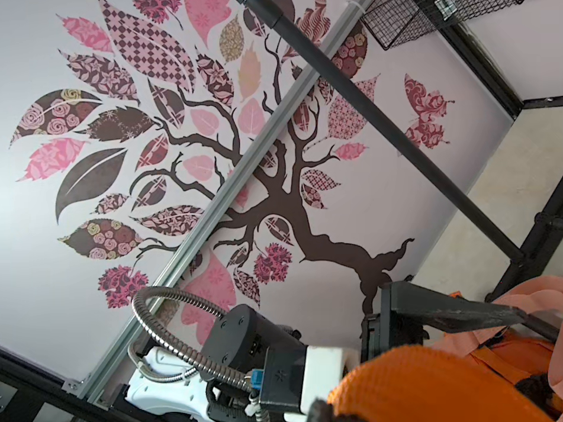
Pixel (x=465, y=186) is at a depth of 936 mm.
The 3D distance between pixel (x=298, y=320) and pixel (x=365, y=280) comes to 178 mm.
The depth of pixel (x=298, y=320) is 899 mm.
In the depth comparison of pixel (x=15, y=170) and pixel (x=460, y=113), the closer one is pixel (x=15, y=170).
